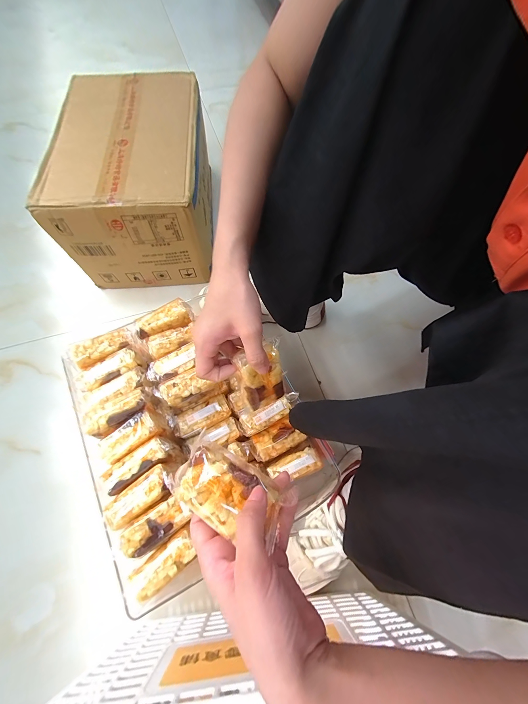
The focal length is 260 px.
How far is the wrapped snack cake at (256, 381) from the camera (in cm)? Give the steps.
Edge pixels: (239, 348), (259, 407)
Actual size ≈ 7.0 cm
Size in the image = sqrt((259 - 239)^2 + (407 - 348)^2) = 62 px
Depth = focal length * actual size / size in the image = 260 * 7.0 / 62 = 29.4 cm
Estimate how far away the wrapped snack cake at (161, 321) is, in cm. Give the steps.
Edge pixels: (137, 334), (190, 308)
Actual size ≈ 8.6 cm
Size in the image = sqrt((190 - 137)^2 + (334 - 308)^2) = 59 px
Depth = focal length * actual size / size in the image = 260 * 8.6 / 59 = 37.9 cm
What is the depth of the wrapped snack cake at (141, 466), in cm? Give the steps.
Edge pixels: (104, 484), (178, 445)
Actual size ≈ 10.5 cm
Size in the image = sqrt((178 - 104)^2 + (484 - 445)^2) = 84 px
Depth = focal length * actual size / size in the image = 260 * 10.5 / 84 = 32.5 cm
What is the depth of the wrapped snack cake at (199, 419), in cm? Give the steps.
Edge pixels: (175, 430), (229, 405)
Actual size ≈ 8.6 cm
Size in the image = sqrt((229 - 175)^2 + (430 - 405)^2) = 60 px
Depth = focal length * actual size / size in the image = 260 * 8.6 / 60 = 37.3 cm
